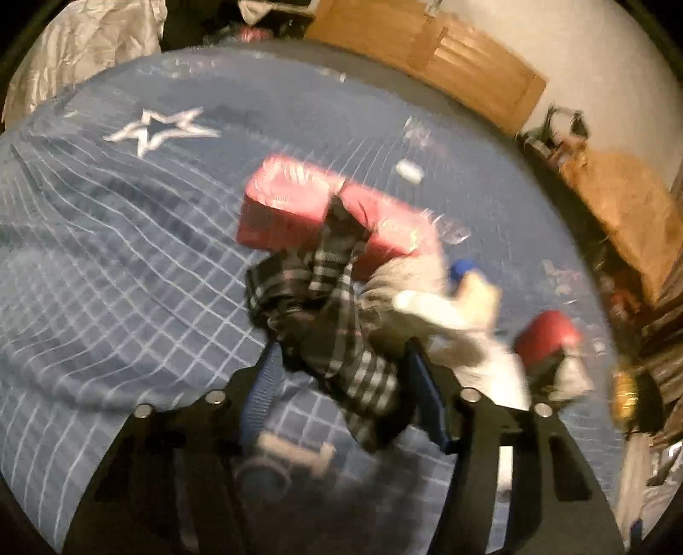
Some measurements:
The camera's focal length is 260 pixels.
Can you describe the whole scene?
A dark two-fingered gripper reaches over a blue surface patterned with white lines and a star outline. A small pile of things sits in front of it, including a checked item, a shiny pinkish-red block-shaped item and some pale items. Wooden panels and assorted clutter can be seen in the background.
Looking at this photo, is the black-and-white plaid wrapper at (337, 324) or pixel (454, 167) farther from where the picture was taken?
pixel (454, 167)
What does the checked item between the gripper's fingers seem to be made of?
It seems to be made of soft fabric.
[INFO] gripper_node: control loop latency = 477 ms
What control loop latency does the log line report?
The log line reports a control loop latency of 477 ms.
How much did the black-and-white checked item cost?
The photo doesn't show a price, so I can't tell what it cost.
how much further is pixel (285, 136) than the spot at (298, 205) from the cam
0.123 m
